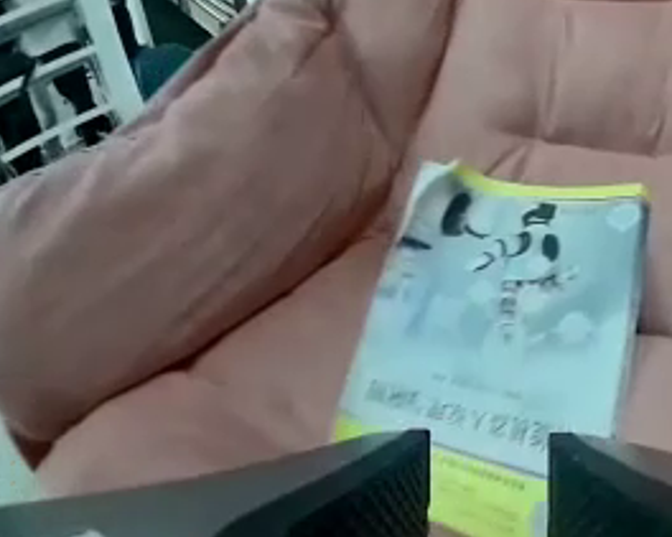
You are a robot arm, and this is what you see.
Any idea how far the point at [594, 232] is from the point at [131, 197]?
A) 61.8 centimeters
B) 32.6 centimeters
B
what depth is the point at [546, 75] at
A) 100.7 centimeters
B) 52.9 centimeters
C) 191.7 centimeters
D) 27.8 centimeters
D
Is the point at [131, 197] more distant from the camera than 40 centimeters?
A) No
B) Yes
A
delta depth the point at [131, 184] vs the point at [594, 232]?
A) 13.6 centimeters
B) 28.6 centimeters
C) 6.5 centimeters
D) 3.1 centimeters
C
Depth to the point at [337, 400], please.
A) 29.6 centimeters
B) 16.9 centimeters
A
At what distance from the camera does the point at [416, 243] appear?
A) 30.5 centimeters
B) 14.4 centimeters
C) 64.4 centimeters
A
